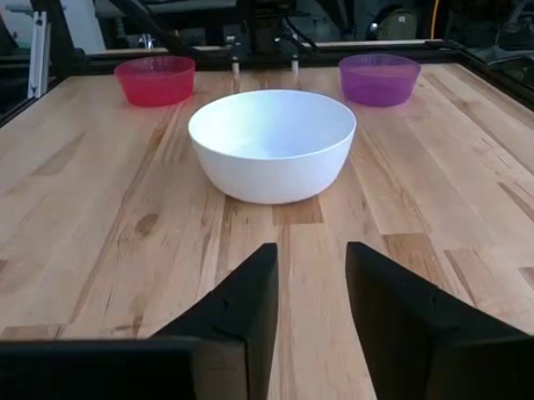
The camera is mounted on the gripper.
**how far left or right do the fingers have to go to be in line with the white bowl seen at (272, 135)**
2.1 cm to the left

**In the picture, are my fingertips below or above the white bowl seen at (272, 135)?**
below

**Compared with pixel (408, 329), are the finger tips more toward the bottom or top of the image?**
top

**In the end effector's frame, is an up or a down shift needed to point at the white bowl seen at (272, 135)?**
down

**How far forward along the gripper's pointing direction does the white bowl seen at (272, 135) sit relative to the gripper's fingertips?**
33.0 cm

